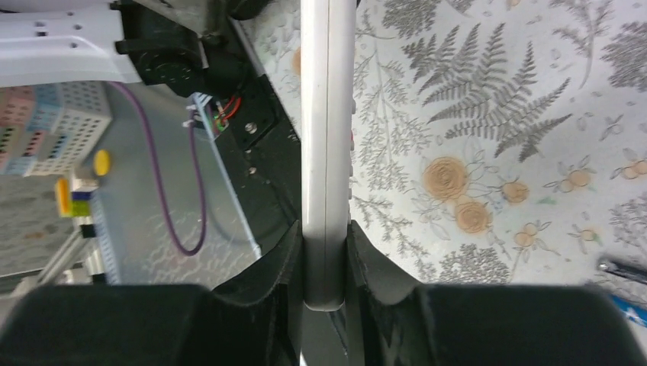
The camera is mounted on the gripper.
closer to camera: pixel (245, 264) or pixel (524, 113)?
Pixel (524, 113)

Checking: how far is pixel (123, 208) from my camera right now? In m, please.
Approx. 0.601m

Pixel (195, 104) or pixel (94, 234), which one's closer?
Pixel (195, 104)

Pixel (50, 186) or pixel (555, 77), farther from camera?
Pixel (50, 186)

